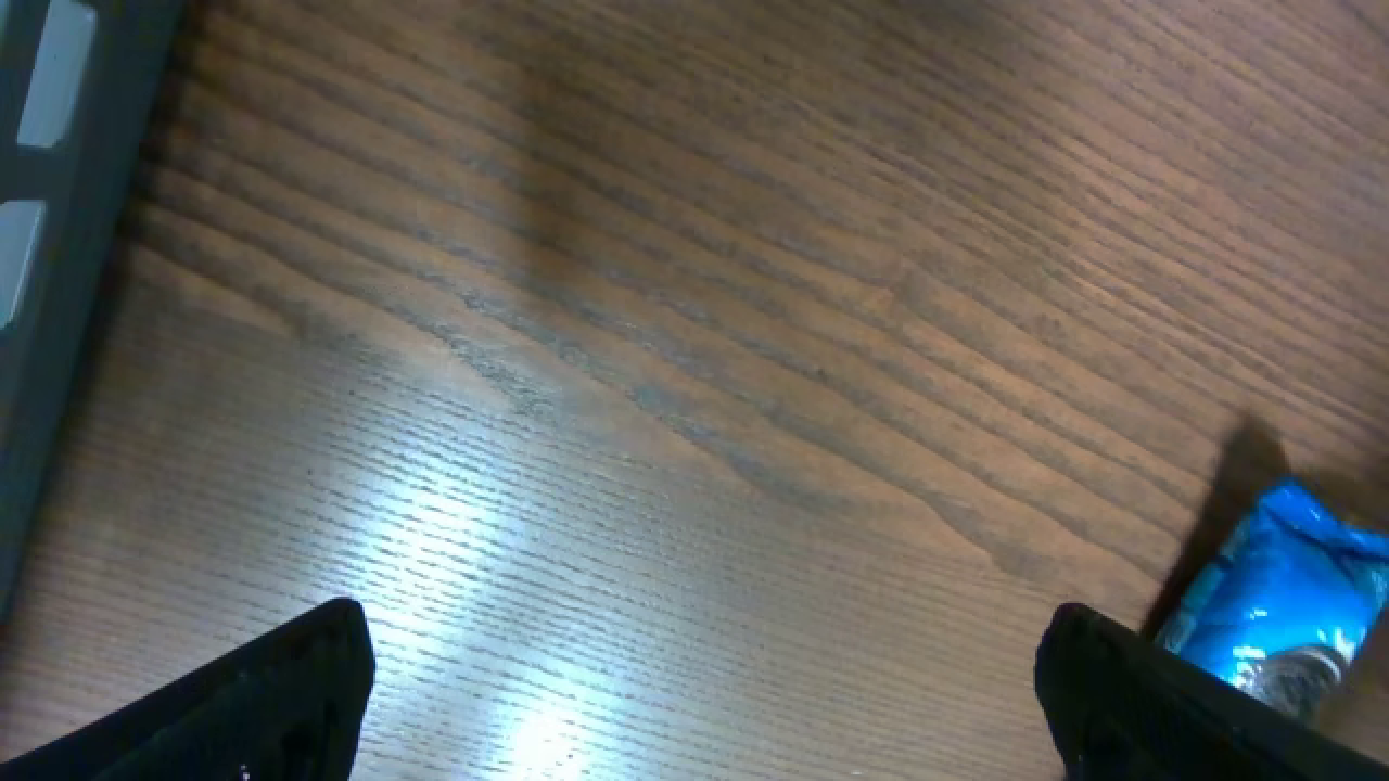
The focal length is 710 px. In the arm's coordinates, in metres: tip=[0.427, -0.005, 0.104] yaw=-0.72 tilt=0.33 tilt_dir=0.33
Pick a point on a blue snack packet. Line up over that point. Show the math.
Blue snack packet: at (1281, 608)
Where the gripper would land: (632, 441)
Error right in the image ≈ 0.200 m
Error up in the image ≈ -0.053 m
Image right, in the arm's axes = (cos(yaw), sin(yaw)) = (cos(-0.72), sin(-0.72)) = (0.752, -0.659)
Image up, in the arm's axes = (-sin(yaw), cos(yaw)) = (0.659, 0.752)
Move = error right × image right + error up × image up = 0.200 × (0.752, -0.659) + (-0.053) × (0.659, 0.752) = (0.115, -0.172) m
Target = tip + move = (0.427, -0.005) + (0.115, -0.172) = (0.542, -0.177) m
Distance to move = √(0.115² + (-0.172)²) = 0.207 m
Lined up before moving (within 0.02 m)? 0.207 ≥ 0.02, so no
